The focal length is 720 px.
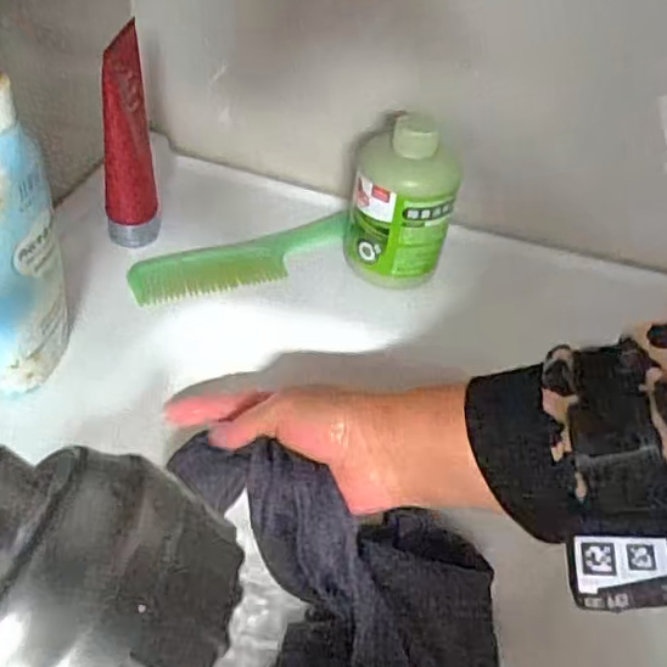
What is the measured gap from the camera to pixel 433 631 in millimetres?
437

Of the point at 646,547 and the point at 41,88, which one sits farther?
the point at 41,88

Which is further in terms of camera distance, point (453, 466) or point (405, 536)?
point (405, 536)

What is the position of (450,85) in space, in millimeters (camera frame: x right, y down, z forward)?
(92, -193, 559)

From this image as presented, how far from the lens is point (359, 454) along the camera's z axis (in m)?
0.405

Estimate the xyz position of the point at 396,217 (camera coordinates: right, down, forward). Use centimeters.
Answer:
(4.1, -7.7, 47.5)

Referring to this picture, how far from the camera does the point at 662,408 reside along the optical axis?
0.317m

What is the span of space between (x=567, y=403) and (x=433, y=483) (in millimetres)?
84

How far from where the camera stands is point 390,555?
0.454 metres

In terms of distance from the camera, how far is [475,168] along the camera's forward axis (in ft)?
1.919

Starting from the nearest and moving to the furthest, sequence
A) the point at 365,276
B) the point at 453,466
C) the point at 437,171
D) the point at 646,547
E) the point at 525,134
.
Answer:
the point at 646,547, the point at 453,466, the point at 437,171, the point at 365,276, the point at 525,134

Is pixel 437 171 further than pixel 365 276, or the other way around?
pixel 365 276

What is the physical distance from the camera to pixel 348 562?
1.385ft

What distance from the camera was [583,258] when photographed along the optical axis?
1.877 ft

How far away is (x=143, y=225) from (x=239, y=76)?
0.146 m

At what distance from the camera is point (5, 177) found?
1.067ft

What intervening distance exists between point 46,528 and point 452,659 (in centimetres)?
38.5

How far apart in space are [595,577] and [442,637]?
6.02 inches

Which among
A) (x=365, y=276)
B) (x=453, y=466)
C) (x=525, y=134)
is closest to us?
(x=453, y=466)

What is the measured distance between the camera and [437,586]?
1.481 feet

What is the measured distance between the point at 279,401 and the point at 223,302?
11.0 cm

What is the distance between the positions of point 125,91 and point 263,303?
0.172 m

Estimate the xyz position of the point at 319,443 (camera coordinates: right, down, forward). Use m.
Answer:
(-0.008, 0.062, 0.416)
